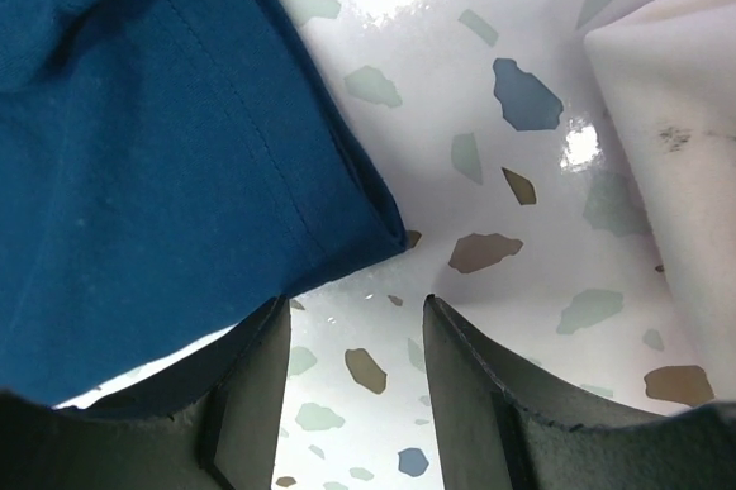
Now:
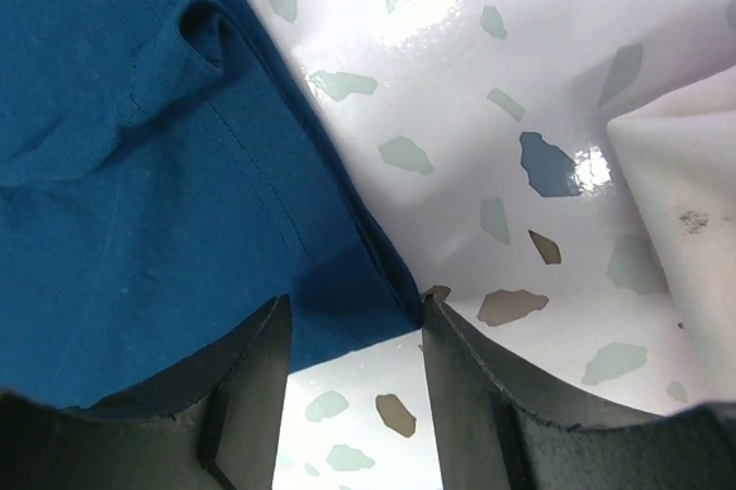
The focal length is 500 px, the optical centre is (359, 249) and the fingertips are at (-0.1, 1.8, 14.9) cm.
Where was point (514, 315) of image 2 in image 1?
[488, 261]
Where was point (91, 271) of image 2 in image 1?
[44, 203]
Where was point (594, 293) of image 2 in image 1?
[570, 235]
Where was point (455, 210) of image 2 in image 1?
[425, 147]
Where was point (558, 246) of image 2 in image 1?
[532, 185]
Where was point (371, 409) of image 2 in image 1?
[341, 365]
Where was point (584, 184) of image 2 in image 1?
[561, 116]
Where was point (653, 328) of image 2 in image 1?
[629, 273]
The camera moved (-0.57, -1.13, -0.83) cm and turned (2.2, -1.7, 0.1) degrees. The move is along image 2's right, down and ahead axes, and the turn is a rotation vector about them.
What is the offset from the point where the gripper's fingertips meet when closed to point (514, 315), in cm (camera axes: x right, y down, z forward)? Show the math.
Match in image 1: (488, 261)
Lens distortion: small
Corrected for the turn = (488, 261) rotated by (-2.2, 1.7, -0.1) degrees = (504, 280)
Parallax in y = 280 - 315 = -35 px
Pixels from centre = 280 - 249 = 31 px
Depth = (focal length · move down - pixels from centre · move ahead) / parallax = (500 · (-1.13) - 31 · (-0.83)) / (-35) = (-565 - (-25.73)) / (-35) = -539.27 / (-35) = 15.4 cm
Right of the camera = (x - centre x) · depth / focal length = (514 - 359) · 15.4 / 500 = 4.8 cm
Down from the camera = (y - centre y) · depth / focal length = (315 - 249) · 15.4 / 500 = 2.0 cm
Offset = (right, down, depth) - fingertips = (4.8, 2.0, 15.4) - (-0.1, 1.8, 14.9) = (4.9, 0.2, 0.5) cm
Between the fingers? maybe
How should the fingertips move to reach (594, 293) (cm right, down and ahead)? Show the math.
Match in image 1: (570, 235)
Lens distortion: small
Corrected for the turn = (570, 235) rotated by (-2.2, 1.7, -0.1) degrees = (588, 254)
Parallax in y = 254 - 293 = -39 px
Pixels from centre = 254 - 249 = 5 px
Depth = (focal length · move down - pixels from centre · move ahead) / parallax = (500 · (-1.13) - 5 · (-0.83)) / (-39) = (-565 - (-4.15)) / (-39) = -560.85 / (-39) = 14.4 cm
Right of the camera = (x - centre x) · depth / focal length = (594 - 359) · 14.4 / 500 = 6.8 cm
Down from the camera = (y - centre y) · depth / focal length = (293 - 249) · 14.4 / 500 = 1.3 cm
Offset = (right, down, depth) - fingertips = (6.8, 1.3, 14.4) - (-0.1, 1.8, 14.9) = (6.9, -0.5, -0.5) cm
Between the fingers? no
